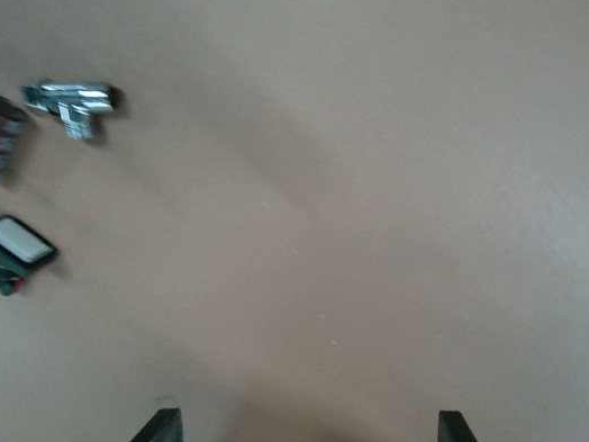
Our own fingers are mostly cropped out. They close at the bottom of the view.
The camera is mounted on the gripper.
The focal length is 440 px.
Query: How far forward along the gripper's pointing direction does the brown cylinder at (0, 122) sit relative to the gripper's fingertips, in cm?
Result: 15.0cm.
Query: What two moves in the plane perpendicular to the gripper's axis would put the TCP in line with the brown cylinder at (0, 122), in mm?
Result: 224mm to the left and 153mm up.
